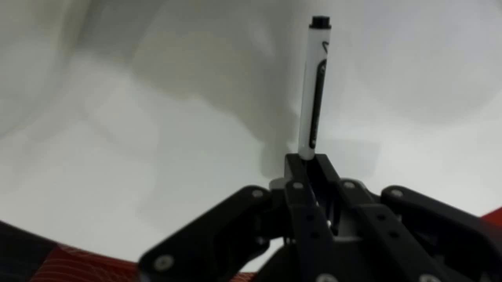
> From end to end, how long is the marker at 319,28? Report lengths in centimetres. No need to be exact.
7 centimetres
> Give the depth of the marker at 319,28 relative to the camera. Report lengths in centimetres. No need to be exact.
12 centimetres
